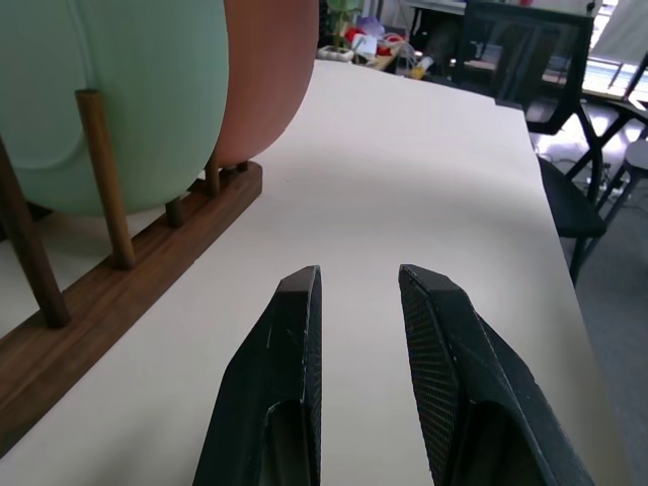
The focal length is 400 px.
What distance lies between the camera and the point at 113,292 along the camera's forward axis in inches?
6.94

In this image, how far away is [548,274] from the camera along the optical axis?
260 mm

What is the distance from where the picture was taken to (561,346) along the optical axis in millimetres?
210

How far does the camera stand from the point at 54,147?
6.43 inches

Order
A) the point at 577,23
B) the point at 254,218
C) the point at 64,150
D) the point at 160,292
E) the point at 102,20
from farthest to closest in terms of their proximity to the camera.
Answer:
1. the point at 577,23
2. the point at 254,218
3. the point at 160,292
4. the point at 64,150
5. the point at 102,20

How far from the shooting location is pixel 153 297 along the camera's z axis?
19.4 centimetres

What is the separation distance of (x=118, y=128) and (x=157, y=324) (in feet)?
0.293

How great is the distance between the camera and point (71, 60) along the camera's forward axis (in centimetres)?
13.6

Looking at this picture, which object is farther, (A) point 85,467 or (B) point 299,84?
(B) point 299,84

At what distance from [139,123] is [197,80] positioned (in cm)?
2.7

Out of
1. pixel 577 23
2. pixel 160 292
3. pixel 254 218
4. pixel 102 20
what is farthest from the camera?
pixel 577 23

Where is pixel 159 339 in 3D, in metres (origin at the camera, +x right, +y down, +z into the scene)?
(-0.074, 0.042, 0.180)

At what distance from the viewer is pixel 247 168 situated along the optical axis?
0.279 metres

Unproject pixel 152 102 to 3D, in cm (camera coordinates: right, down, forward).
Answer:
(-6.3, -5.3, 14.5)

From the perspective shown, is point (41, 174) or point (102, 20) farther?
point (41, 174)

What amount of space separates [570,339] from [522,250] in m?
0.080

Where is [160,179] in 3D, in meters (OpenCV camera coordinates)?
(-0.071, -0.029, 0.174)

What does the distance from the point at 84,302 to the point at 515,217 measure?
298mm

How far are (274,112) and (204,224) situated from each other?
7.7 cm

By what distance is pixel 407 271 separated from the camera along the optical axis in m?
0.094

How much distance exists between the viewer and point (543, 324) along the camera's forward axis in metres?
0.222

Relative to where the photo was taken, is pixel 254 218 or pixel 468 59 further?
pixel 468 59

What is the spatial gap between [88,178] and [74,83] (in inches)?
1.72
